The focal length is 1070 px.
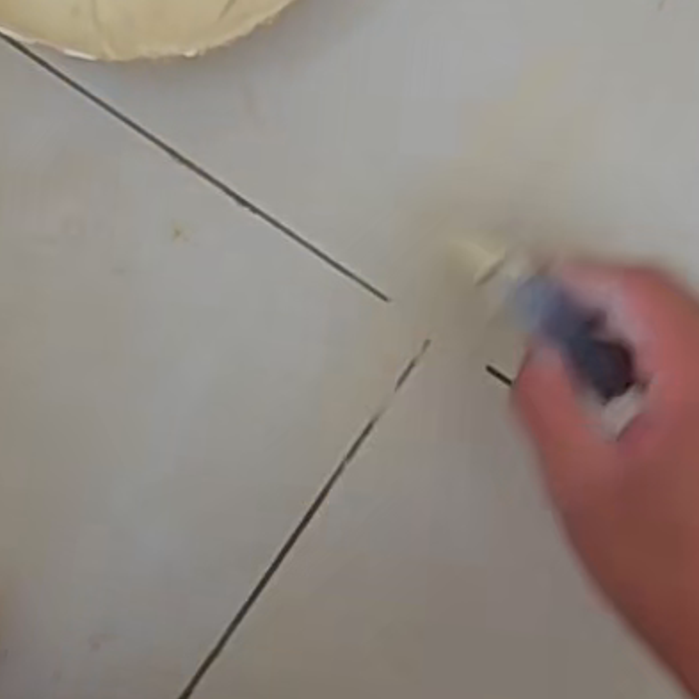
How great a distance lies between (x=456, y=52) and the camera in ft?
1.422

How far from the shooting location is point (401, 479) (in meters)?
0.443

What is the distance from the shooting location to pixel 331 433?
0.437 metres

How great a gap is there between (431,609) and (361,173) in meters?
0.177

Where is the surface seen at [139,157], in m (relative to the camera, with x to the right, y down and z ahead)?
(-0.081, -0.074, 0.404)

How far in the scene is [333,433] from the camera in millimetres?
437

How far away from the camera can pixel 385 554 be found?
444 millimetres

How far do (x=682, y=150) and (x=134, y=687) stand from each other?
311 millimetres

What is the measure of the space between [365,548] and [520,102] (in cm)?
19.2

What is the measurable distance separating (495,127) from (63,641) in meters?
0.270

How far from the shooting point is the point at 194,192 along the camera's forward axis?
0.411 m

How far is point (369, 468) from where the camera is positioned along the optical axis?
440 millimetres

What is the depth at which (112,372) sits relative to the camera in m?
0.419

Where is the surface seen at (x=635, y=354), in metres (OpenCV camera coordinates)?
(0.085, 0.001, 0.333)

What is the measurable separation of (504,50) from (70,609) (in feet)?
0.935

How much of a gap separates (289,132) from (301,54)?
0.108 feet

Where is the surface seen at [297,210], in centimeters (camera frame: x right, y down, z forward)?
(-2.1, -5.5, 42.2)

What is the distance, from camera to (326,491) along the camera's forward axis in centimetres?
43.9
